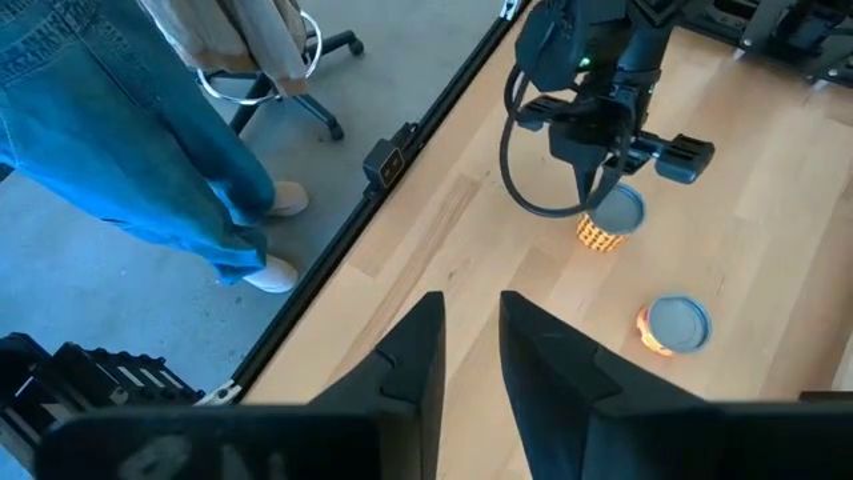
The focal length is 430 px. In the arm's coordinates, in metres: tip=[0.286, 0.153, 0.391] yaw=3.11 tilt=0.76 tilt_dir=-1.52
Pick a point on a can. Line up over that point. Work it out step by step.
Can: at (608, 224)
Going straight down, the gripper lands at: (463, 394)
Gap right in the picture: about 0.166 m
Gap up in the picture: about 0.172 m
Picture right, in the arm's axes = (cos(yaw), sin(yaw)) = (cos(3.11), sin(3.11)) = (-1.000, 0.032)
Picture up, in the arm's axes = (-sin(yaw), cos(yaw)) = (-0.032, -1.000)
Move = gap right * picture right + gap up * picture up = 0.166 * (-1.000, 0.032) + 0.172 * (-0.032, -1.000) = (-0.172, -0.167) m
Goal = tip + move = (0.286, 0.153) + (-0.172, -0.167) = (0.114, -0.014) m
Length of the move = sqrt((-0.172)^2 + (-0.167)^2) = 0.240 m
Lined up to begin with (within 0.02 m)? 0.240 >= 0.02, so no
